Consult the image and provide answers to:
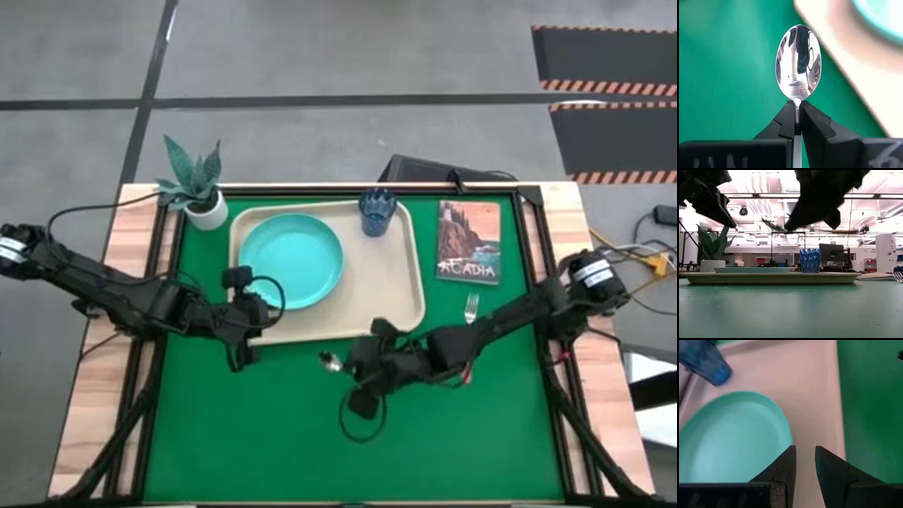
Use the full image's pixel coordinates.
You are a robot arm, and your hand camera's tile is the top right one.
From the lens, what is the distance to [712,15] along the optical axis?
0.299 meters

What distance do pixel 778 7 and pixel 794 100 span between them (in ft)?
0.784

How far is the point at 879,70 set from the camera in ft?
0.648

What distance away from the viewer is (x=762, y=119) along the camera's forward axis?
8.17 inches

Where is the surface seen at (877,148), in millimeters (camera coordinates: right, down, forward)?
(20, 15, 36)

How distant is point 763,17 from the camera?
279mm

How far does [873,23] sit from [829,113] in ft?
0.474

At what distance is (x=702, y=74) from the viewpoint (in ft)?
0.811

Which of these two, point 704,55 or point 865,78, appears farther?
point 704,55

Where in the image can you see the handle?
(797, 149)

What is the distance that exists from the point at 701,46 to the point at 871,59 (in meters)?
0.282

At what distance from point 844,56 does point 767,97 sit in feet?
0.401

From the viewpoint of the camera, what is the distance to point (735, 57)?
25.2 cm

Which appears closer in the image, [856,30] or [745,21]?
[856,30]

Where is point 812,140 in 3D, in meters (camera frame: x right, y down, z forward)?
(0.011, 0.029, 0.077)

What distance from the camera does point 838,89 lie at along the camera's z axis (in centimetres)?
20.5

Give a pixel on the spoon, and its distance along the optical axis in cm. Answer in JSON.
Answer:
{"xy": [798, 60], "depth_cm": 11.0}

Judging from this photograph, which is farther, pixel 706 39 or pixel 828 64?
pixel 706 39

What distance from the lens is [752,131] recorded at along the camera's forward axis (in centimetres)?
20.2
